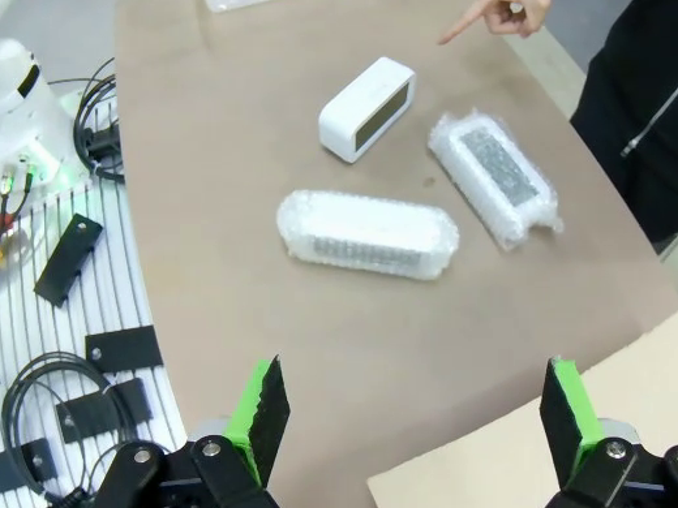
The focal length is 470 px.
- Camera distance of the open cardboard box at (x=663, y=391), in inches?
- 14.2 inches
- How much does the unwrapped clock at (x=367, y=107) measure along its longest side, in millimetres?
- 142 millimetres
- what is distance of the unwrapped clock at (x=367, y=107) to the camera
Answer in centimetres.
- 52.7 centimetres
